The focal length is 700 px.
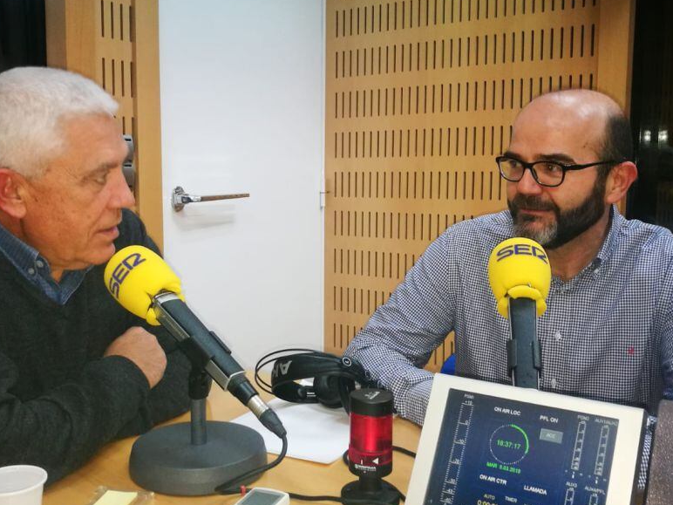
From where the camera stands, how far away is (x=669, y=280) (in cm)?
186

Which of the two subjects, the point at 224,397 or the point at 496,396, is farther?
the point at 224,397

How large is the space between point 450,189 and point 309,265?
89 cm

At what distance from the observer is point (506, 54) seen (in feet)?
10.9

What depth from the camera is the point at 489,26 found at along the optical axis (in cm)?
334

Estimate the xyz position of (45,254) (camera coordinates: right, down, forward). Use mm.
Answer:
(-660, 4, 1561)

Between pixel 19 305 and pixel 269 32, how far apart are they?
2.33 meters

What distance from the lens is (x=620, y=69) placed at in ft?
9.87

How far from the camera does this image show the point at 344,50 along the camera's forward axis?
12.3 ft

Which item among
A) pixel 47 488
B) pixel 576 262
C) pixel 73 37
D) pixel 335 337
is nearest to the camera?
pixel 47 488

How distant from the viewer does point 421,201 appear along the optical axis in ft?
11.9

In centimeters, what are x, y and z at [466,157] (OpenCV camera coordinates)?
(64, -47, 347)

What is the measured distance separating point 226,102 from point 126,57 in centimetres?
60

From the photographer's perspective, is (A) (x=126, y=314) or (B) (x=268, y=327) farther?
(B) (x=268, y=327)

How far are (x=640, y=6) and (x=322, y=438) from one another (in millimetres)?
2543

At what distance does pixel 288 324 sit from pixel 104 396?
2.41 metres

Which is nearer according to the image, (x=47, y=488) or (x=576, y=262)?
(x=47, y=488)

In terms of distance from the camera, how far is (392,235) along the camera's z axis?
3.72 metres

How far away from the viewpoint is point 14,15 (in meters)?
2.60

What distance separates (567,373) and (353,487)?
0.92 meters

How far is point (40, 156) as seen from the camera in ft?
4.78

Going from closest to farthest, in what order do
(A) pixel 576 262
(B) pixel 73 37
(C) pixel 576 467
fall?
(C) pixel 576 467 < (A) pixel 576 262 < (B) pixel 73 37

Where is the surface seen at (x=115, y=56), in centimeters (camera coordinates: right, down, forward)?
(-86, -76, 268)
